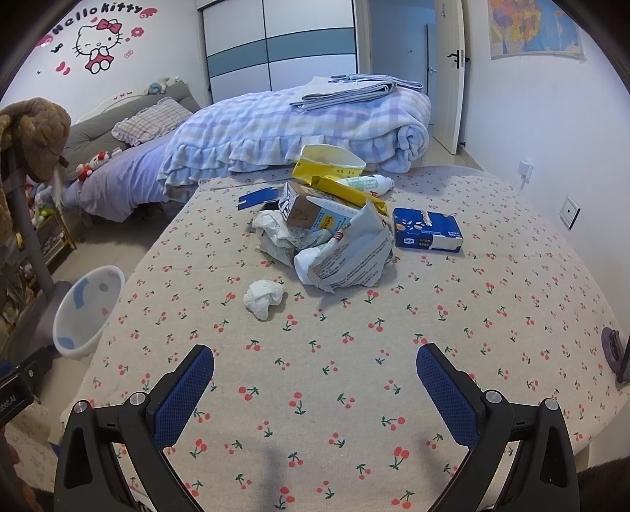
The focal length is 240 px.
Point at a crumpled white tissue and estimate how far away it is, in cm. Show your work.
Position in the image: (262, 298)
Edges: (250, 311), (275, 282)
Apparent span = √((275 − 250)² + (311 − 282)²) = 38 px
True span ≈ 3.8 cm
Depth = focal length × true span / apparent span = 240 × 3.8 / 38 = 24.0 cm
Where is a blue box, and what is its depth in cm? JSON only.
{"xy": [427, 234], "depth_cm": 27.6}
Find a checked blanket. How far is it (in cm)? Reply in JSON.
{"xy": [275, 130], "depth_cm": 42.0}
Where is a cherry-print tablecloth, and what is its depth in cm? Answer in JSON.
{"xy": [354, 374], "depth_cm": 18.6}
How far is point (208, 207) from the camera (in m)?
0.410
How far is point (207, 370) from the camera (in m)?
0.098
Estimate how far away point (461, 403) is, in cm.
6.5
